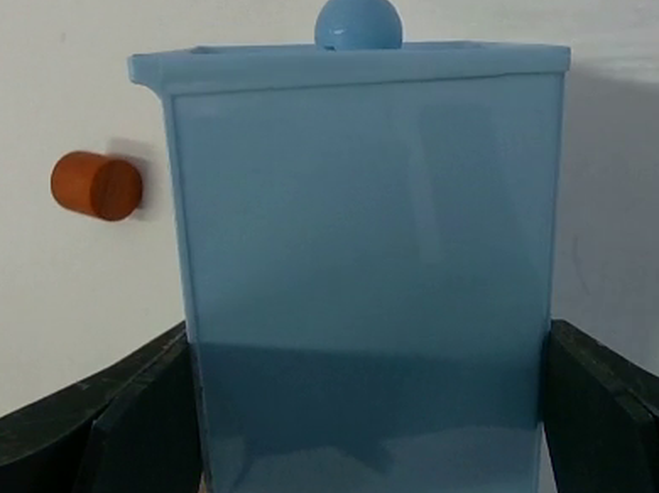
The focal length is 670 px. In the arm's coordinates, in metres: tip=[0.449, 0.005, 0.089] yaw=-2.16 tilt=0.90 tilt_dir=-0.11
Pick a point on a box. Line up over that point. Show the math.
Box: at (367, 276)
Where the gripper would land: (376, 331)
Error right in the picture ≈ 0.013 m
Error up in the picture ≈ 0.017 m
Picture right, in the arm's axes = (cos(yaw), sin(yaw)) = (cos(-2.16), sin(-2.16)) = (-0.556, -0.831)
Picture up, in the arm's axes = (-sin(yaw), cos(yaw)) = (0.831, -0.556)
Move = error right × picture right + error up × picture up = 0.013 × (-0.556, -0.831) + 0.017 × (0.831, -0.556) = (0.007, -0.020) m
New position = tip + move = (0.449, 0.005) + (0.007, -0.020) = (0.456, -0.015) m
Length of the move = √(0.007² + (-0.020)²) = 0.021 m
Lined up before the move (within 0.02 m)? 0.021 ≥ 0.02, so no
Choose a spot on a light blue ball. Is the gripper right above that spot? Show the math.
Light blue ball: at (357, 21)
Where the gripper would land: (376, 331)
Error right in the picture ≈ 0.008 m (measured parallel to the ground, though from here the point appears left of the landing spot)
Error up in the picture ≈ 0.063 m
Picture right, in the arm's axes = (cos(yaw), sin(yaw)) = (cos(-2.16), sin(-2.16)) = (-0.556, -0.831)
Picture up, in the arm's axes = (-sin(yaw), cos(yaw)) = (0.831, -0.556)
Move = error right × picture right + error up × picture up = 0.008 × (-0.556, -0.831) + 0.063 × (0.831, -0.556) = (0.048, -0.042) m
New position = tip + move = (0.449, 0.005) + (0.048, -0.042) = (0.497, -0.037) m
Length of the move = √(0.048² + (-0.042)²) = 0.064 m
Lined up (within 0.02 m)? 0.064 ≥ 0.02, so no
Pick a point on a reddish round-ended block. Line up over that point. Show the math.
Reddish round-ended block: at (97, 186)
Where the gripper would land: (376, 331)
Error right in the picture ≈ -0.182 m
Error up in the picture ≈ 0.033 m
Picture right, in the arm's axes = (cos(yaw), sin(yaw)) = (cos(-2.16), sin(-2.16)) = (-0.556, -0.831)
Picture up, in the arm's axes = (-sin(yaw), cos(yaw)) = (0.831, -0.556)
Move = error right × picture right + error up × picture up = -0.182 × (-0.556, -0.831) + 0.033 × (0.831, -0.556) = (0.129, 0.133) m
New position = tip + move = (0.449, 0.005) + (0.129, 0.133) = (0.578, 0.138) m
Length of the move = √(0.129² + 0.133²) = 0.185 m
Lined up before the move (within 0.02 m)? 0.185 ≥ 0.02, so no
